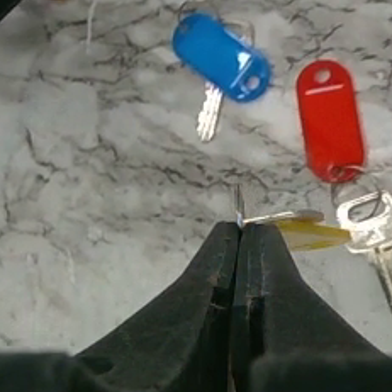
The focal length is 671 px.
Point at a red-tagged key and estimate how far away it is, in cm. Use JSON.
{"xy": [328, 119], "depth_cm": 25.4}
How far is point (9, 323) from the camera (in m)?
0.292
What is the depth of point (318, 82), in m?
0.259
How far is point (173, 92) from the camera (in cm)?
28.5
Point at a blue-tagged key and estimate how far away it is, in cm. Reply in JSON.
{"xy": [221, 57], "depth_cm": 27.3}
